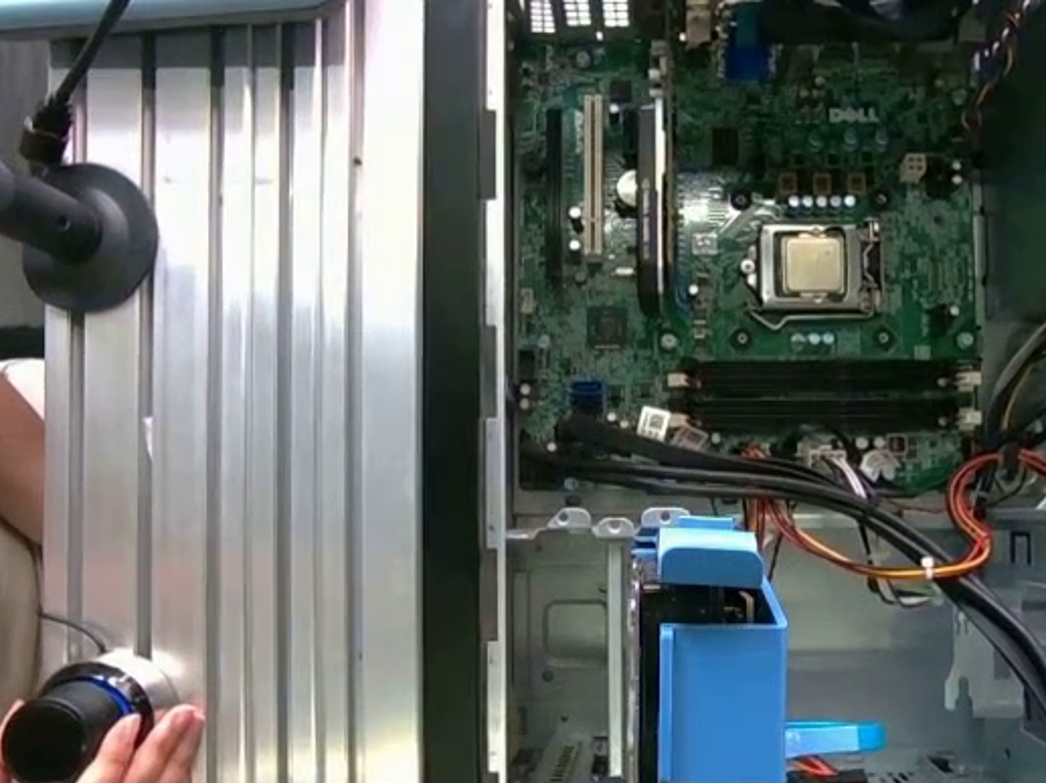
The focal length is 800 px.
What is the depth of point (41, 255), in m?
0.433
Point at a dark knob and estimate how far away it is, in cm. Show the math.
Location: (57, 733)
Endpoints: (27, 704), (92, 756)
Span in the image = sqrt((92 - 27)^2 + (756 - 704)^2) = 83 px
True span: about 4.0 cm
Distance = focal length * true span / span in the image = 800 * 4.0 / 83 = 38.6 cm
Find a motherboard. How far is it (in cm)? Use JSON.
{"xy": [749, 241], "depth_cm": 42.4}
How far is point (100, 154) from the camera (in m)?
0.450
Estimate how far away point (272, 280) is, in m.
0.446
